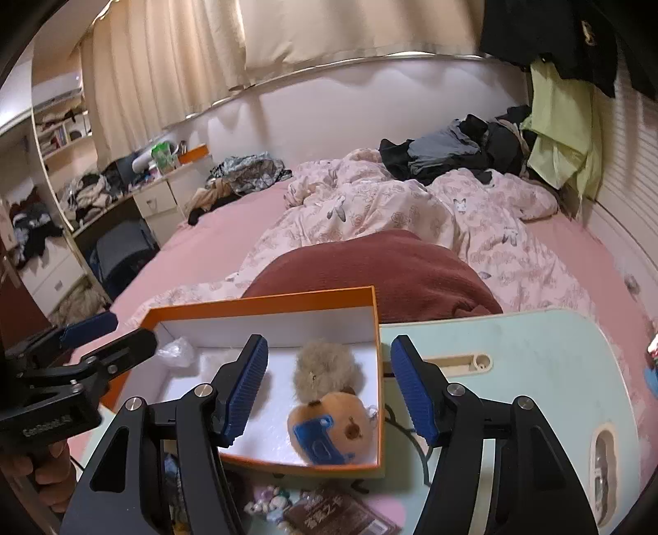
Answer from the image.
The depth of point column 434, row 428 is 62 millimetres.
Measured in 3D, the distance from point column 410, row 306 to point column 328, row 287 is 88 millimetres.
The z-distance from the camera to point column 410, row 306 is 240 millimetres.
Of point column 255, row 486 and point column 176, row 395, the camera is closer to point column 255, row 486.
Checking point column 457, row 172 against point column 320, row 328, the farther from the camera turns out to be point column 457, row 172.
Point column 328, row 287 is at a depth of 271 millimetres.
